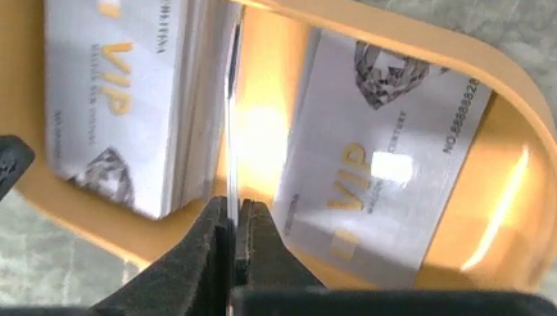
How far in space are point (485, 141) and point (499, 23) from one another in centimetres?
3.5

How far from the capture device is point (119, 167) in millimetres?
198

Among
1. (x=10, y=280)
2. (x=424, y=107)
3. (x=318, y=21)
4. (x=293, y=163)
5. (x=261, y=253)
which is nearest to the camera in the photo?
(x=261, y=253)

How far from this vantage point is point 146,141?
7.44 inches

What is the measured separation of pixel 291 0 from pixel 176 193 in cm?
8.7

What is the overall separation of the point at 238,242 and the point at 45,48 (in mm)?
125

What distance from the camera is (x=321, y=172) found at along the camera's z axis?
0.634ft

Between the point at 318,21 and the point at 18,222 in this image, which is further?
the point at 18,222

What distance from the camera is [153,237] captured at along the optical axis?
0.670ft

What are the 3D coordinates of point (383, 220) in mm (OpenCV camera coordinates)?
(35, 21, 191)

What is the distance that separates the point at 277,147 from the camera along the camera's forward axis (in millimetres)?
198

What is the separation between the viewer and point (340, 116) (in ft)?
0.60

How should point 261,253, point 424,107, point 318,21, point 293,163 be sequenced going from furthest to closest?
point 293,163, point 424,107, point 318,21, point 261,253

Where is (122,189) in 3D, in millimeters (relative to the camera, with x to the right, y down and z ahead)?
(-57, 11, 202)

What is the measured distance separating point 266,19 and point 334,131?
43 mm

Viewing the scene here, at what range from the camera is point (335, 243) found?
0.20 metres

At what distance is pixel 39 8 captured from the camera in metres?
0.19

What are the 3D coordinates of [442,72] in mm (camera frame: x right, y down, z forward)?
(48, -25, 165)

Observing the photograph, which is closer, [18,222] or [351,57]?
[351,57]

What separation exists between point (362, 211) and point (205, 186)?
0.199 ft

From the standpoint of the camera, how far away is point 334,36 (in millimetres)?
173

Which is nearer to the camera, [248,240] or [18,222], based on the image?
[248,240]

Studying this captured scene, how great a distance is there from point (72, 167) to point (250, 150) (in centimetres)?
6.9
